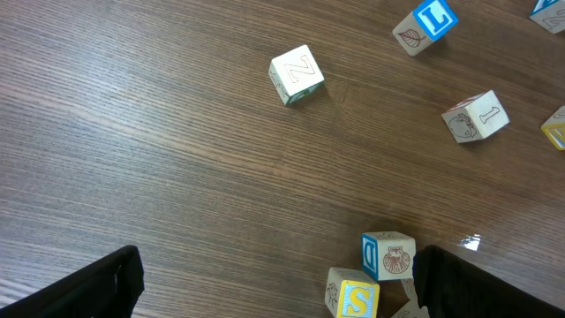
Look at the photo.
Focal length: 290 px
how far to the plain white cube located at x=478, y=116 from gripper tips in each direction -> 15.7 centimeters to the right, 0.3 centimeters up, 15.0 centimeters forward
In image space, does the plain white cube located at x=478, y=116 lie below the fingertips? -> no
